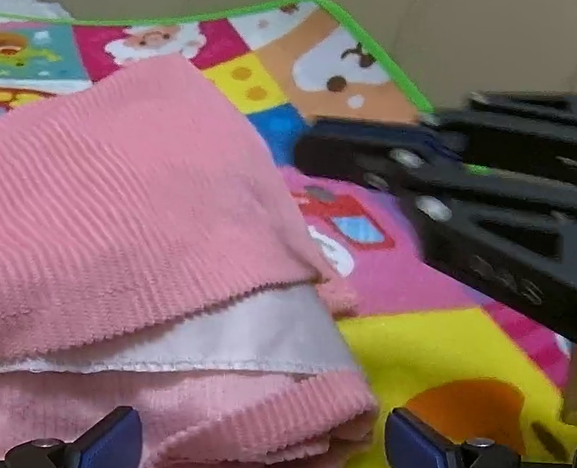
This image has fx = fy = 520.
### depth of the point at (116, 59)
I'd say 58.5 centimeters.

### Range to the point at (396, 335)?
Roughly 28.4 centimeters.

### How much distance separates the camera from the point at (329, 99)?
Around 53.3 centimeters.

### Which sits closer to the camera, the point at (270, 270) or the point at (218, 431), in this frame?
Looks like the point at (218, 431).

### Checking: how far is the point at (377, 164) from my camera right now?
It's about 17.1 centimeters away.

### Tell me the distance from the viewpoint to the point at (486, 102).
About 18.7 centimeters from the camera.

